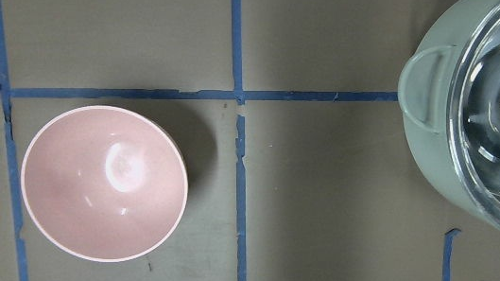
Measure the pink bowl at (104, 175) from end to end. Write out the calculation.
Real span ≈ 15.3 cm
Edge pixels: (104, 106), (104, 261)
Span in pixels = 261 − 106 = 155 px
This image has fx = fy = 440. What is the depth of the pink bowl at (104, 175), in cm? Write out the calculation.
Depth = focal length × real span / span in pixels = 440 × 15.3 / 155 = 43.4 cm
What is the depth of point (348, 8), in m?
0.472
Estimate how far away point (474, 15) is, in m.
0.378
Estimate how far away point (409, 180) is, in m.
0.500
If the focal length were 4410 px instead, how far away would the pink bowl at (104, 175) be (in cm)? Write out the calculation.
Depth = focal length × real span / span in pixels = 4410 × 15.3 / 155 = 435.3 cm
